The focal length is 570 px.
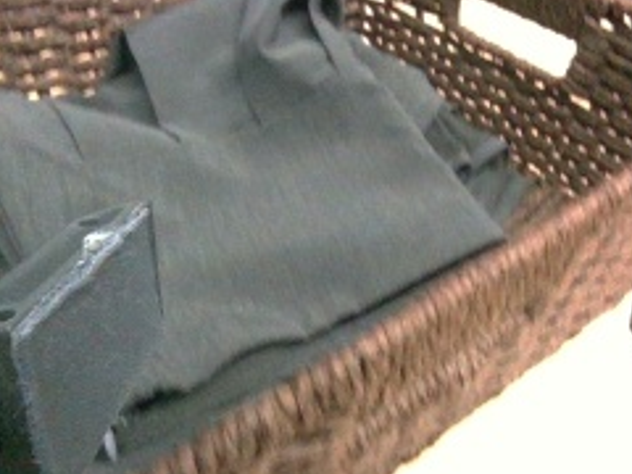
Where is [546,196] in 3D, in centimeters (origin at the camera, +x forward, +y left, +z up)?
(32.7, -13.5, 2.4)

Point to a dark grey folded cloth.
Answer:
[288,148]

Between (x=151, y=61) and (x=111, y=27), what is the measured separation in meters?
0.034

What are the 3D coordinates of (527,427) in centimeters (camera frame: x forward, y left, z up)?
(23.4, -8.8, -7.9)

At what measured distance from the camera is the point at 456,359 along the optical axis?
17.1 centimetres

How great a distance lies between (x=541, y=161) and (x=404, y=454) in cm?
20.1

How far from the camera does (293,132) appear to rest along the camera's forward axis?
284 mm

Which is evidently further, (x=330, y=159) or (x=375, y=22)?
(x=375, y=22)

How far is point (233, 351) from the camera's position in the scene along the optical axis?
0.724 feet

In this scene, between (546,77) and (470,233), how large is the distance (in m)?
0.124

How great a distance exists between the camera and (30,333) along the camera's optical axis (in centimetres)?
6.5

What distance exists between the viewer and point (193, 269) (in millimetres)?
236

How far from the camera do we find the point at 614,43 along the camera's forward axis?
264 mm

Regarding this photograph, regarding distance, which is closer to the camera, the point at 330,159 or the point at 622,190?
the point at 622,190

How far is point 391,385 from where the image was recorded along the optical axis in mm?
134

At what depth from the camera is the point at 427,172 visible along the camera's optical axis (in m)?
0.262

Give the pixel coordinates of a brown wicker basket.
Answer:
[601, 177]

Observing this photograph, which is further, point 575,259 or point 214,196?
point 214,196

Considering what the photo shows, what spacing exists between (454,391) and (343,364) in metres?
0.094
